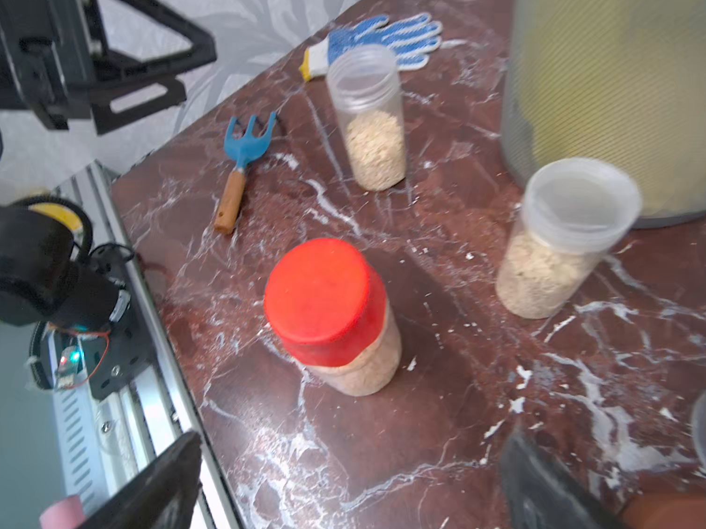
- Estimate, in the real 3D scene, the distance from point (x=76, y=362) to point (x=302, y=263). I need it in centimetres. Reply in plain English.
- Point (x=76, y=362) and point (x=302, y=263) are 34.0 cm apart.
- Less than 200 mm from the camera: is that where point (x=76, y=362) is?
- No
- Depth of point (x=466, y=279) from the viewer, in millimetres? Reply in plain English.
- The range from the camera to point (x=466, y=279) is 300 mm.
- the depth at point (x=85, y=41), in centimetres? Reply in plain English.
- The distance from the camera to point (x=85, y=41) is 15.4 cm.
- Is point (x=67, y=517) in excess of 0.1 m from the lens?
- Yes
